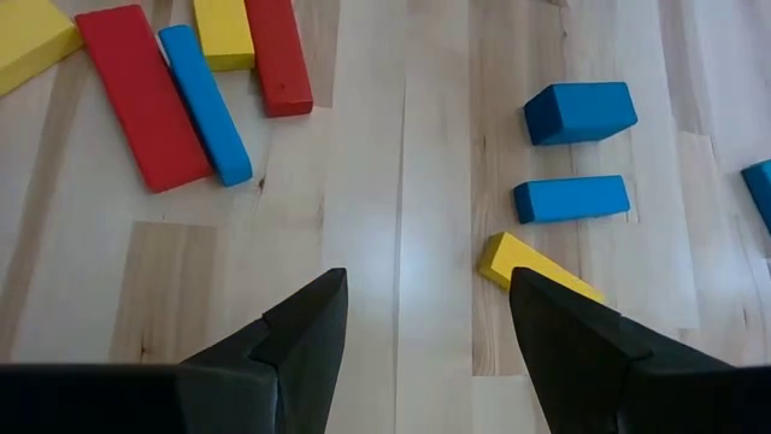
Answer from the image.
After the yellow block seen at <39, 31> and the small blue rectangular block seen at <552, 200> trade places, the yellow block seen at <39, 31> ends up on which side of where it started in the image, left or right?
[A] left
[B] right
B
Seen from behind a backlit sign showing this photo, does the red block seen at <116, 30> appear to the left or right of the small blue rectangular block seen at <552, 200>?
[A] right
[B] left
A
